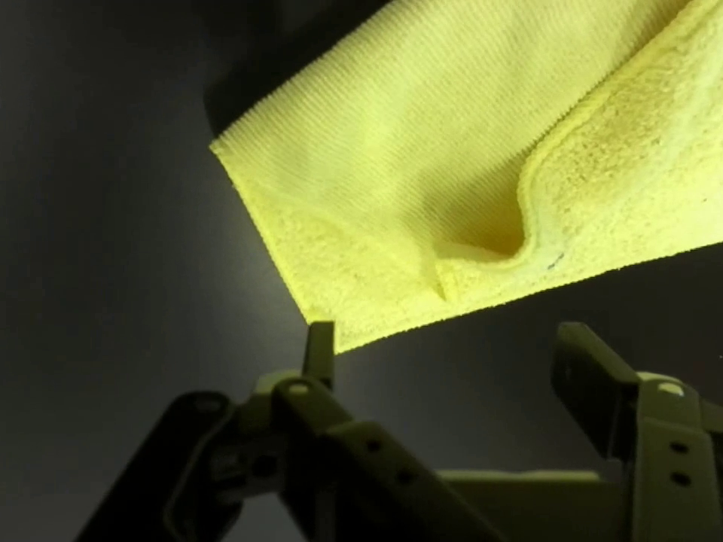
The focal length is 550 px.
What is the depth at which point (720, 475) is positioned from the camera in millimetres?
113

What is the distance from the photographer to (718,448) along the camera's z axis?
0.11m

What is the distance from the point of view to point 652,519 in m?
0.08

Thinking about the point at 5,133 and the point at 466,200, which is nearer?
the point at 5,133

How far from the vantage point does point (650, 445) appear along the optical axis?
0.10m

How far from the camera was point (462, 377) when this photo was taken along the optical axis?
304mm

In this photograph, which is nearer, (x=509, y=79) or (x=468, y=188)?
(x=509, y=79)

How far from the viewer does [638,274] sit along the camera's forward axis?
10.92 inches

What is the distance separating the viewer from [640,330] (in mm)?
309

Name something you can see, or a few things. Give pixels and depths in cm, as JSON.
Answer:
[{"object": "yellow towel", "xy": [381, 142], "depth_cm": 18.8}]

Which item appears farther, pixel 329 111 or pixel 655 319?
pixel 655 319

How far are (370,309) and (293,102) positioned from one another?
0.307ft

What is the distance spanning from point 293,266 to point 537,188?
0.10 m

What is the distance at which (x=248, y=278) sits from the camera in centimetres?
23.1

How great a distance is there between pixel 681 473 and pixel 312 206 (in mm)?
139

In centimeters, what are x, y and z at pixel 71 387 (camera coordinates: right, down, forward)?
(-13.5, 5.4, 25.3)

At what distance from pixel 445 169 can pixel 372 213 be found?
0.101 feet

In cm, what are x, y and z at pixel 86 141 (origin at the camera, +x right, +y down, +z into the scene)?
(-9.1, -4.3, 18.0)
